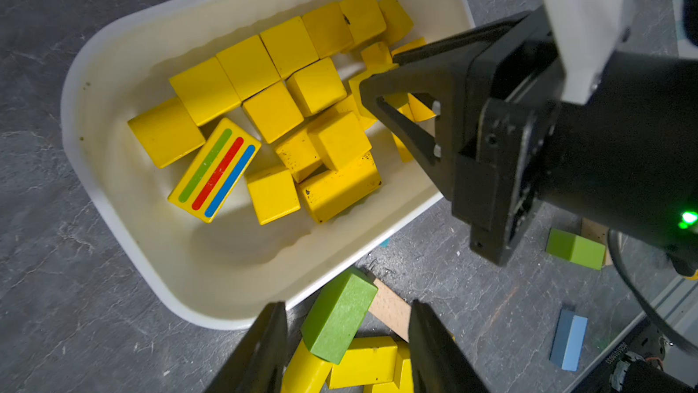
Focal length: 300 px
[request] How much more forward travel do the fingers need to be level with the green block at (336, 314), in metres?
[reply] 0.083 metres ahead.
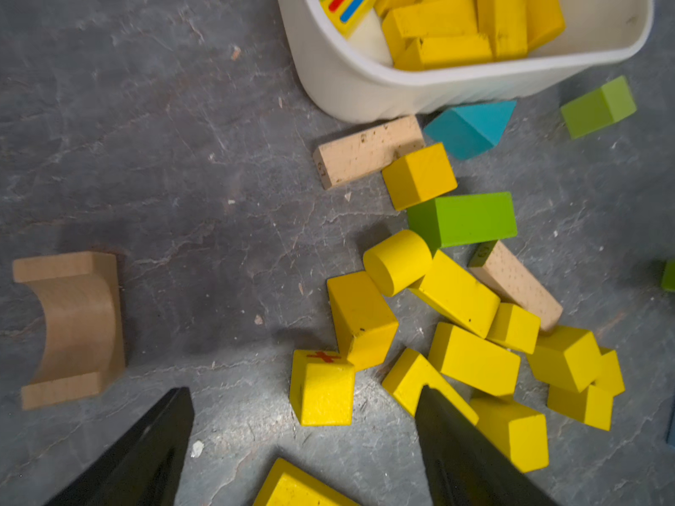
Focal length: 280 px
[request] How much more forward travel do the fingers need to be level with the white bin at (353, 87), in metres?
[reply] 0.104 metres ahead.
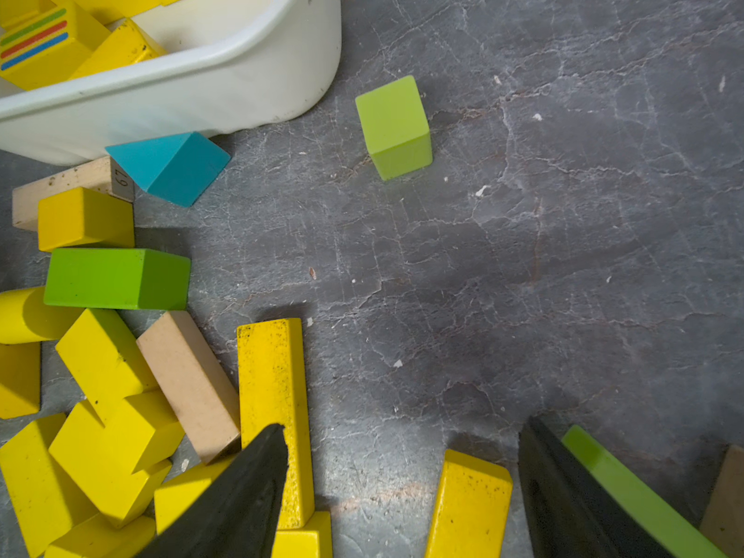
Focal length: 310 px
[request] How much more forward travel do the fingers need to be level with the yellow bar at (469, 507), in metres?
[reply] 0.016 metres ahead.
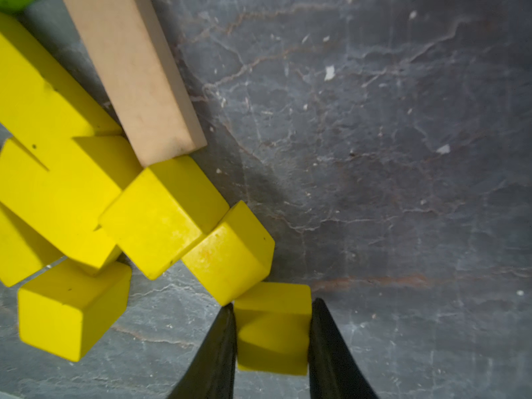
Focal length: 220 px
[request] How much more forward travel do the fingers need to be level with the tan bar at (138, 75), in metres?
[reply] 0.028 metres ahead.
